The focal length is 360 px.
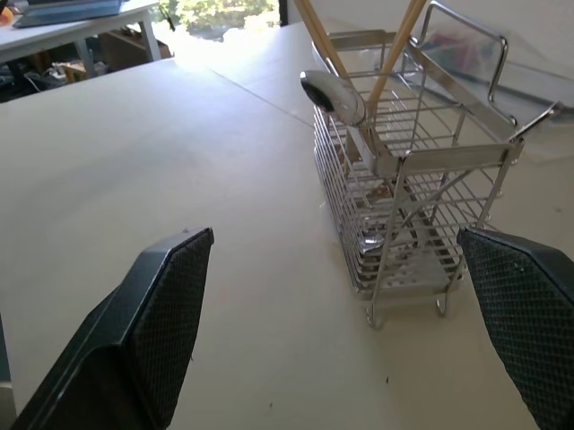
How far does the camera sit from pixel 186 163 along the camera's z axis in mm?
441

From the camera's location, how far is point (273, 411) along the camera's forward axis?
0.698 ft

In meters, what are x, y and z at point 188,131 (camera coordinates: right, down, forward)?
(-0.134, -0.121, 0.504)

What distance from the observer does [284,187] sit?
1.285 feet

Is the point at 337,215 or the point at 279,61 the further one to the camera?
the point at 279,61

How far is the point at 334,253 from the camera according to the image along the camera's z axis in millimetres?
315

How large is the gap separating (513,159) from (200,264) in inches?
7.13

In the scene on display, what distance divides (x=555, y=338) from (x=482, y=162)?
0.472 feet

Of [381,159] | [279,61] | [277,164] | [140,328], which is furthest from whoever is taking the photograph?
[279,61]

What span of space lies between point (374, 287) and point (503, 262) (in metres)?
0.182

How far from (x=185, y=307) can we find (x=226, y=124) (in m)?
0.466

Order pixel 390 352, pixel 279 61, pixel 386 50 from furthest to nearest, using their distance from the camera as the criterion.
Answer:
pixel 279 61
pixel 386 50
pixel 390 352

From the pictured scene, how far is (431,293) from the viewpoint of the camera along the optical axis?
26.9 centimetres

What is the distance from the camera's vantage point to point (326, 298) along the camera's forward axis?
27.8 centimetres

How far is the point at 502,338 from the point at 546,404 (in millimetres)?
16

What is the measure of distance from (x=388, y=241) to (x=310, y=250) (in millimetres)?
110

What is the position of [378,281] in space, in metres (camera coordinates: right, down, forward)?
(0.066, 0.045, 0.243)

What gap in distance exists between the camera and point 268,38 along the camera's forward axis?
783 mm

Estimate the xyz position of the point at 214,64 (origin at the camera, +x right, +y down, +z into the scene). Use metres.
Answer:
(-0.133, -0.296, 0.689)

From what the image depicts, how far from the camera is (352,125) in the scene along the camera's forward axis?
0.690 feet

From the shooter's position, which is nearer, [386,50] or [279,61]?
[386,50]

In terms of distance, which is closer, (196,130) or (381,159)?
(381,159)

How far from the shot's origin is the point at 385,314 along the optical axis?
265mm
